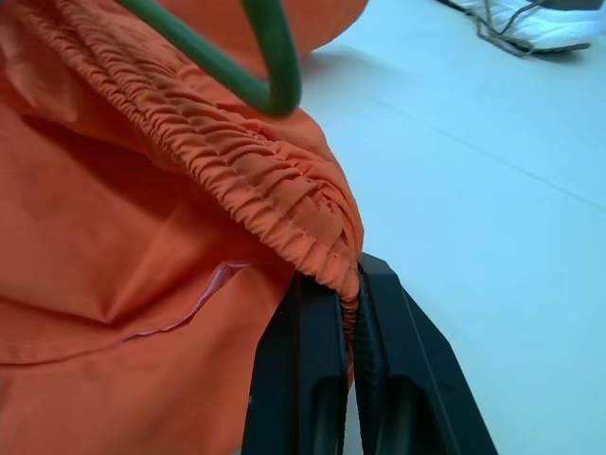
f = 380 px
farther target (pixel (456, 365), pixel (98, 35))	pixel (98, 35)
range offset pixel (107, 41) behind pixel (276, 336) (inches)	1.3
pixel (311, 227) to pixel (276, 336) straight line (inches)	0.9
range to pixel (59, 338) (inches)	5.0
